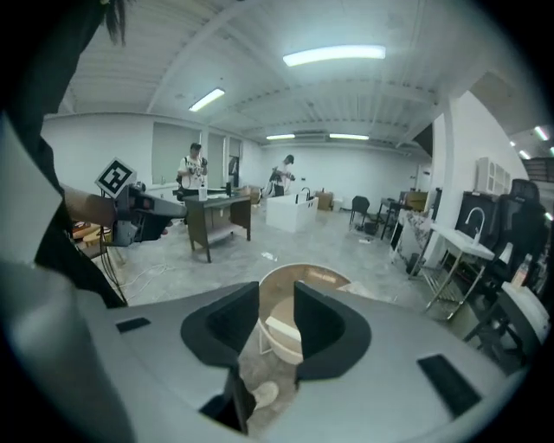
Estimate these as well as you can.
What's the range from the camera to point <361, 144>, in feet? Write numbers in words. Twelve feet
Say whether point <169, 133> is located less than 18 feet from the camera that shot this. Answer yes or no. Yes
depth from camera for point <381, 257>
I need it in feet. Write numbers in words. Six feet
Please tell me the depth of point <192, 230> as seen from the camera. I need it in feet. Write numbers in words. Five feet
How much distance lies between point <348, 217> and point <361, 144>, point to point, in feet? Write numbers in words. Eight feet
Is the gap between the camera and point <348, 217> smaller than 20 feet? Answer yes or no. Yes
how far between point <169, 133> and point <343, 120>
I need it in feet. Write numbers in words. Sixteen feet
